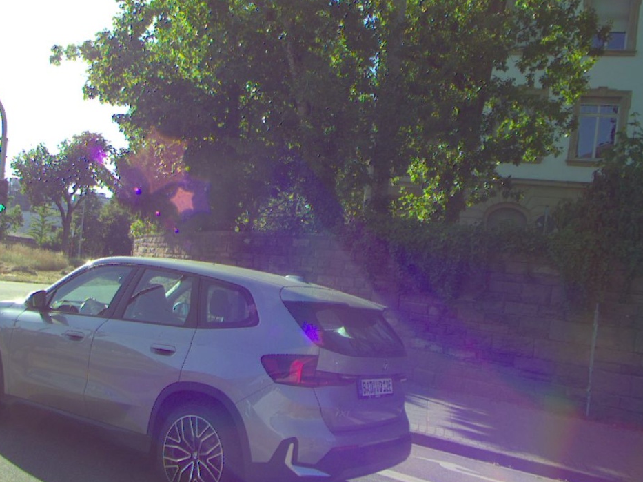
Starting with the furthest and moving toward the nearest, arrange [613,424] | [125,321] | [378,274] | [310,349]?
[378,274] > [613,424] > [125,321] > [310,349]

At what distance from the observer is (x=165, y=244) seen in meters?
19.1

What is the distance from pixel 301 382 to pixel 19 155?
184ft

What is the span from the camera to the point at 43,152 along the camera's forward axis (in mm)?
54806

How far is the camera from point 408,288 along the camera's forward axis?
1196 cm

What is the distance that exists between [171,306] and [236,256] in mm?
10210

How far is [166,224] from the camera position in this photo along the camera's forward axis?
58.3 feet

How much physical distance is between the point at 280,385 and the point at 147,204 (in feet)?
45.2

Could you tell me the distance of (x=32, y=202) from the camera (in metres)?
53.2

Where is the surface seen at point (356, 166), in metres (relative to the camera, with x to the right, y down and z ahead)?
(0.57, -1.25, 12.32)

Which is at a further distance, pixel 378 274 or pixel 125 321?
pixel 378 274

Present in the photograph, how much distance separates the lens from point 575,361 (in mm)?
10336

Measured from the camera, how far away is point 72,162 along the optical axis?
53061 mm

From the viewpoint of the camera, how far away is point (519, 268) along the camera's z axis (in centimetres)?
1094

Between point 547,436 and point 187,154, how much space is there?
10.8m

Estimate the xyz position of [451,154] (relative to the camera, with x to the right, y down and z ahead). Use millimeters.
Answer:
(2980, -1939, 16820)

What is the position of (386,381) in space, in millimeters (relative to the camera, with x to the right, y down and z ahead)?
(408, 882, 4525)

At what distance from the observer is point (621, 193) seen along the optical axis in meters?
11.0

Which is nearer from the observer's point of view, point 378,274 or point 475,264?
point 475,264

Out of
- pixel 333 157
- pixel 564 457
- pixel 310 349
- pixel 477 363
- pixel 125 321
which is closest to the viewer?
pixel 310 349

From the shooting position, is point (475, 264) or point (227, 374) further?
point (475, 264)

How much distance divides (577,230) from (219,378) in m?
7.88

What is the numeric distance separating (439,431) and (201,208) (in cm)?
1016
